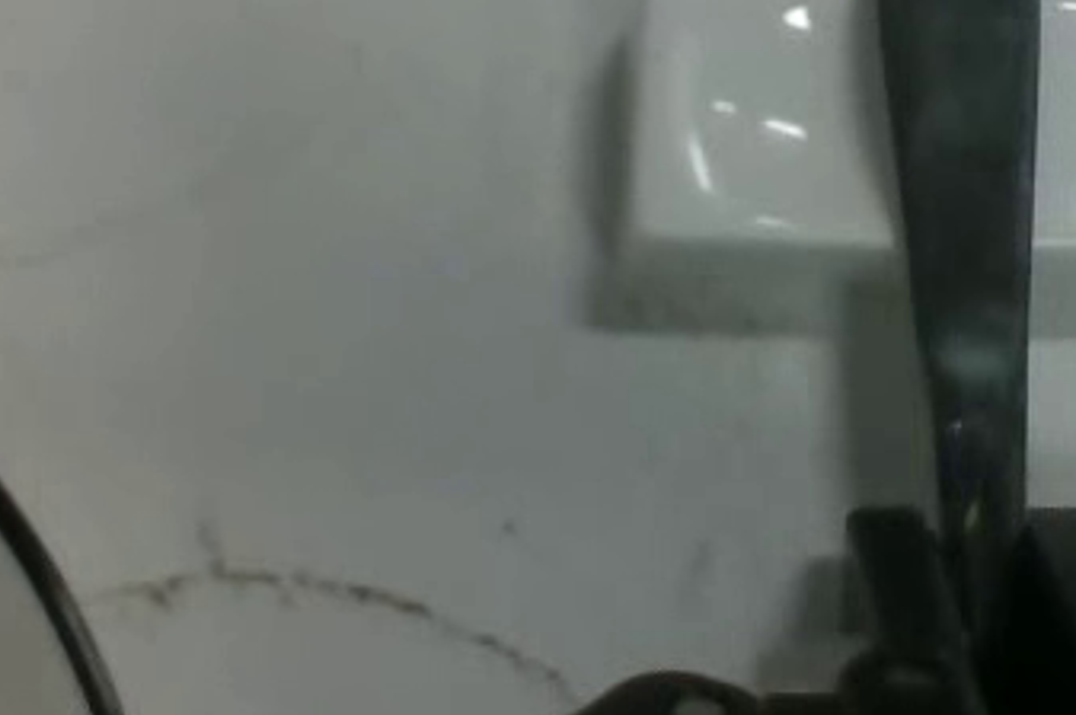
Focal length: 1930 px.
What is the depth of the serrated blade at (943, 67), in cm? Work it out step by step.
Actual size ≈ 1.6 cm
Endpoints: (886, 67), (1036, 67)
Size in the image = 1036 − 886 = 150 px
Distance from the camera = focal length × actual size / size in the image = 1930 × 1.6 / 150 = 20.6 cm
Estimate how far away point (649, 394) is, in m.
0.218
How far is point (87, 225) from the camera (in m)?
0.221
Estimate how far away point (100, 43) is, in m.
0.226
